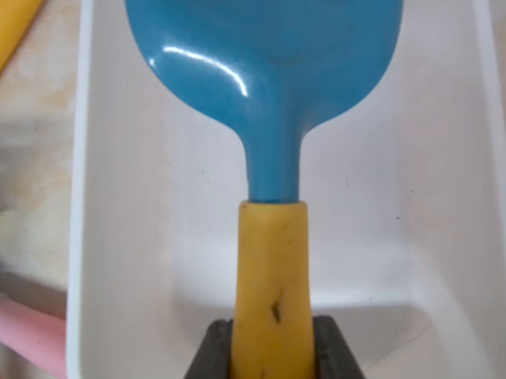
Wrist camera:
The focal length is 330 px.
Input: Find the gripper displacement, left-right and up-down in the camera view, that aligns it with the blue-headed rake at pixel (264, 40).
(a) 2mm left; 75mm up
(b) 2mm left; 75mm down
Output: a
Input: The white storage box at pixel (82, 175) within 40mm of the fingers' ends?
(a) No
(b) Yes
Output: a
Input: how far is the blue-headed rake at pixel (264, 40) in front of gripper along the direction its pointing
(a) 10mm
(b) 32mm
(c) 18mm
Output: b
